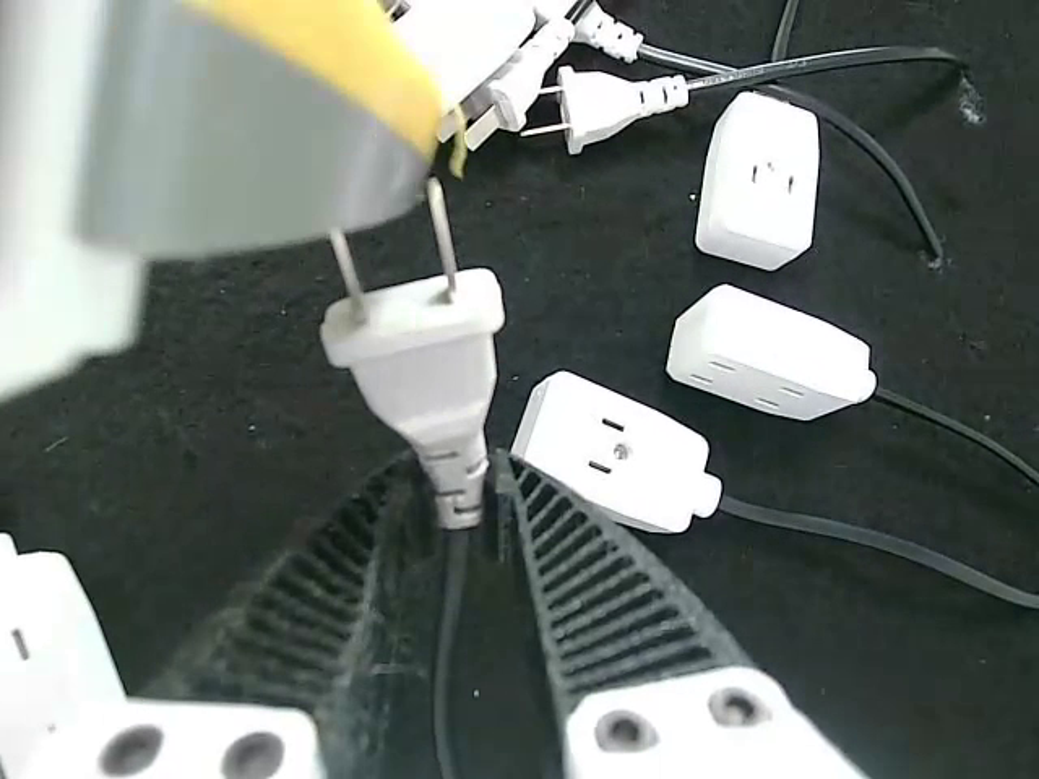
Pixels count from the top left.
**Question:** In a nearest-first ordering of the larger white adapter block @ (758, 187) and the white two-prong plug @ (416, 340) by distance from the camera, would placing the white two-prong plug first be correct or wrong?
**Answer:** correct

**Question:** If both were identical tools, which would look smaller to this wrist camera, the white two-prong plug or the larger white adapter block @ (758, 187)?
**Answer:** the larger white adapter block

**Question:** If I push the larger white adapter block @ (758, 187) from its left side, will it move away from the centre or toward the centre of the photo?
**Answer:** away from the centre

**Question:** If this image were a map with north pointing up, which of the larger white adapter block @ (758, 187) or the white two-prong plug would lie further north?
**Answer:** the larger white adapter block

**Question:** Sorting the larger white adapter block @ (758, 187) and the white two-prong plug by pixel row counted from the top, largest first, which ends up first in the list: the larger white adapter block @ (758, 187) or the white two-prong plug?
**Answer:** the white two-prong plug

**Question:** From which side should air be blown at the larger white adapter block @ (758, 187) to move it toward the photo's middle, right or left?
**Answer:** right

